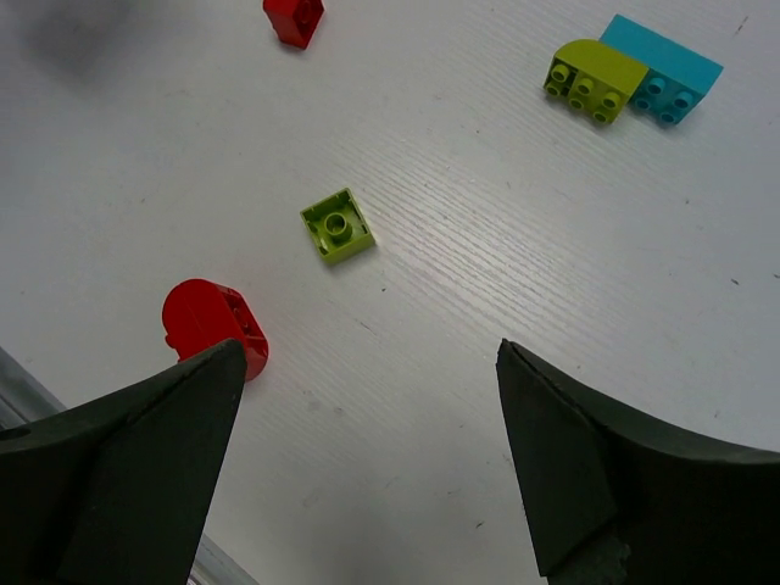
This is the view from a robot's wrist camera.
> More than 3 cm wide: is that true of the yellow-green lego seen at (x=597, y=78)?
Yes.
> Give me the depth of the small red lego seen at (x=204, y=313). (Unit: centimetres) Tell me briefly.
Looking through the camera, the small red lego seen at (x=204, y=313) is about 26.5 cm away.
